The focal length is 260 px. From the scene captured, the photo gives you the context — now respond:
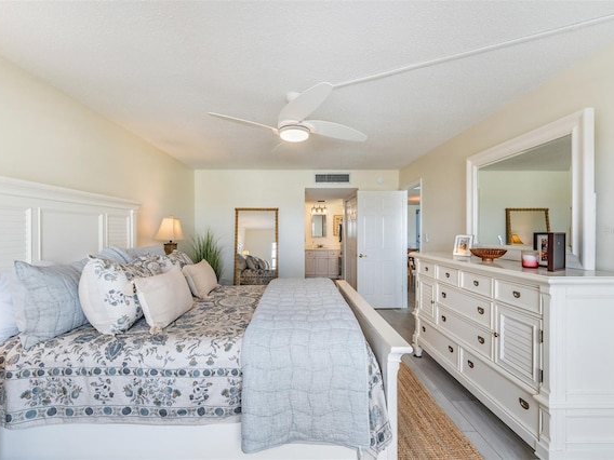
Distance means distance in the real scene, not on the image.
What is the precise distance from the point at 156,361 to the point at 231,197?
374cm

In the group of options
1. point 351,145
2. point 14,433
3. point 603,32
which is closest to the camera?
point 14,433

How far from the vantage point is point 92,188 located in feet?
7.79

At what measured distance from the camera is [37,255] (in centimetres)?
180

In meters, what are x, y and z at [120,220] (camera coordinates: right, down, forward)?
(-1.95, -0.10, 2.68)

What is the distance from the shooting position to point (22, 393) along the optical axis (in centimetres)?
130

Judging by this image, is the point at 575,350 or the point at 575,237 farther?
the point at 575,237

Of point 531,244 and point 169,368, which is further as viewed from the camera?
point 531,244

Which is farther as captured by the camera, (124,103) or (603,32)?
(124,103)

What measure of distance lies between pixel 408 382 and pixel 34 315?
272 centimetres

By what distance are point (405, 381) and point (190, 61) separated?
304cm

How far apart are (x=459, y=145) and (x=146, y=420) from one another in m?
3.72

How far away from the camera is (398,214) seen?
4.80m

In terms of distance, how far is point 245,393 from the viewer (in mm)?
1325

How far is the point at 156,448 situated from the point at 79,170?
2.22 m

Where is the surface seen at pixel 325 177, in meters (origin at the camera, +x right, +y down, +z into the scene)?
(0.33, -0.96, 4.87)

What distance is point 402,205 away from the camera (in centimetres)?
481

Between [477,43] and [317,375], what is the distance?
207cm

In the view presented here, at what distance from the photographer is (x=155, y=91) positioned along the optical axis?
2.05 metres

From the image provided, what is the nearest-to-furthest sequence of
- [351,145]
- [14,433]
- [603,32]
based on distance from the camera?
[14,433], [603,32], [351,145]

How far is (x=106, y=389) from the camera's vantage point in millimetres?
1339

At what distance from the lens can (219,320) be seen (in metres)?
1.81

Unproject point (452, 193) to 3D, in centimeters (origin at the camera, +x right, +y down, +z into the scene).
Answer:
(176, -44, 330)
